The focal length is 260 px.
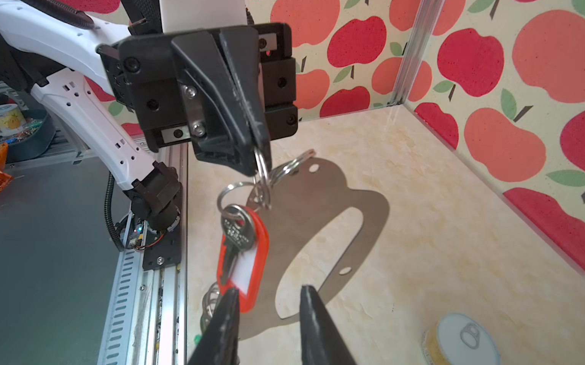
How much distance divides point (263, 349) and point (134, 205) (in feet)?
1.02

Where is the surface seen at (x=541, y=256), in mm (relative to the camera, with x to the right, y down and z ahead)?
(471, 128, 553)

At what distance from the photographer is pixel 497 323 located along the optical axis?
0.47 meters

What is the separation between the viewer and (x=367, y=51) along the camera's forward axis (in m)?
0.77

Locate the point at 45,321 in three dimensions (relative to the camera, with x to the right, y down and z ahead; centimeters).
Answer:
(-42.3, 22.2, 42.3)

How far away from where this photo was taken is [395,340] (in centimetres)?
44.8

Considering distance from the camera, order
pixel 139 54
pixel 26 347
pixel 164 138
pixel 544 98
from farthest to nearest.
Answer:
pixel 544 98 → pixel 26 347 → pixel 164 138 → pixel 139 54

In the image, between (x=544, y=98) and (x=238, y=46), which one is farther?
(x=544, y=98)

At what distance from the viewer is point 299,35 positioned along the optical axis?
66.8 cm

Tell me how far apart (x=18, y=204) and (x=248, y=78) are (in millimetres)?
786

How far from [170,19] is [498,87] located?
737 mm

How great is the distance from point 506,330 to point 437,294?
9.9 cm

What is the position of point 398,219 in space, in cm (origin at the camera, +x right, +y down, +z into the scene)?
(22.4, 7.1, 58.8)

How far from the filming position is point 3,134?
2.048 ft

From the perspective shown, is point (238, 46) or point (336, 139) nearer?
point (238, 46)

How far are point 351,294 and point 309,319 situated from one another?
0.44 m

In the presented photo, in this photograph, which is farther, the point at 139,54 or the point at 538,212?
the point at 538,212

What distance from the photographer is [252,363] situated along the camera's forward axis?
41.4cm

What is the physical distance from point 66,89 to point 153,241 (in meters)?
0.30

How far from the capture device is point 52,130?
2.262 ft

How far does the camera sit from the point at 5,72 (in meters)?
0.29

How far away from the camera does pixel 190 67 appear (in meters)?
0.11

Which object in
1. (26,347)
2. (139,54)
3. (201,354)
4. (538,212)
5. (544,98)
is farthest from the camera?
(538,212)
